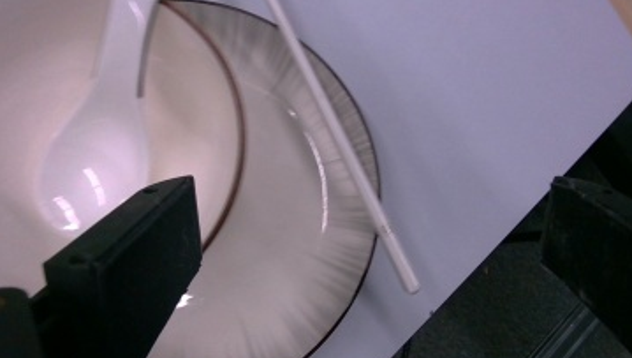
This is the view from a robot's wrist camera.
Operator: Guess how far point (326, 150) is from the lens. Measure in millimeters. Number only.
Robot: 204
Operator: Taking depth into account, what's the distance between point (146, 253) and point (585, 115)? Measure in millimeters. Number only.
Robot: 285
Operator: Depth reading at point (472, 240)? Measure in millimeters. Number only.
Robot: 227
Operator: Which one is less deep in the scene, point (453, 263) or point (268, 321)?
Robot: point (268, 321)
